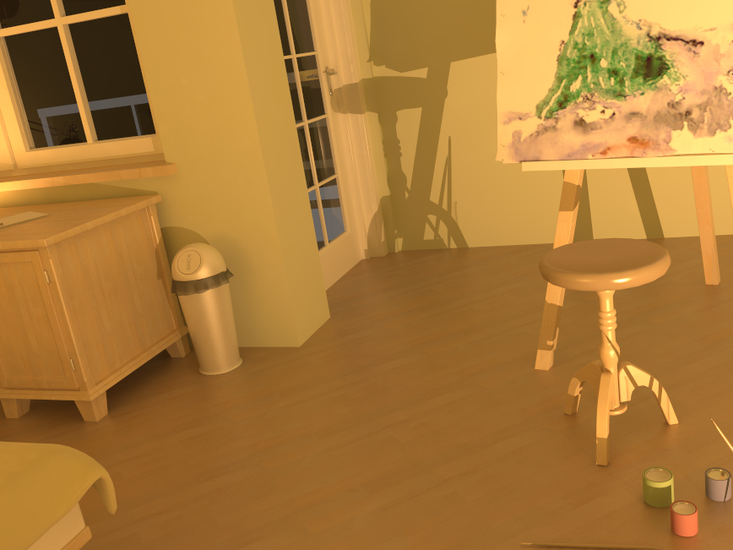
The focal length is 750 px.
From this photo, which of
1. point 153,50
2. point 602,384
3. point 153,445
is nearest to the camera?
point 602,384

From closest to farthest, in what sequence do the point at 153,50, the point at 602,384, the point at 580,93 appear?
the point at 602,384, the point at 580,93, the point at 153,50

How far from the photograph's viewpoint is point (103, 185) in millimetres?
3328

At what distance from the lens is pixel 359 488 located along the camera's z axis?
84.0 inches

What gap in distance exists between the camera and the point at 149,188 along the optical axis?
3248 millimetres

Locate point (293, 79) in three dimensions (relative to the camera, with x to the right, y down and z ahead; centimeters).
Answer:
(-36, -97, 372)

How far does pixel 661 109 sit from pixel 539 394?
0.99 meters

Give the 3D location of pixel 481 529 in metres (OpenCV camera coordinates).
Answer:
(0.29, 0.64, 1.87)

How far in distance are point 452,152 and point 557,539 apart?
272cm

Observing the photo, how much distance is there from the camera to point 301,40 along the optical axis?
3817 millimetres

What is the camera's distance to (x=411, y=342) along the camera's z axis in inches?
122

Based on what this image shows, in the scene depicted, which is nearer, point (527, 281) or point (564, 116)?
point (564, 116)

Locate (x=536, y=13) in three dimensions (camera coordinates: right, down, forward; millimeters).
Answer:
(561, -860, 2445)

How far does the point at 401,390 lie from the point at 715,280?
1500 millimetres

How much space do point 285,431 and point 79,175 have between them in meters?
1.56

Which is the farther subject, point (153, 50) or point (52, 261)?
point (153, 50)

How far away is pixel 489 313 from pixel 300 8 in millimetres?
1846

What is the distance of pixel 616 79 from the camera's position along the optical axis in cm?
231

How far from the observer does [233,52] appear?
9.52 ft

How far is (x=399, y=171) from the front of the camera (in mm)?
4313

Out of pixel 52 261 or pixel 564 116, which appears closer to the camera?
pixel 564 116

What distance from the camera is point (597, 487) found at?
6.43 ft

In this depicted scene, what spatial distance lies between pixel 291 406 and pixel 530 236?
6.59 ft
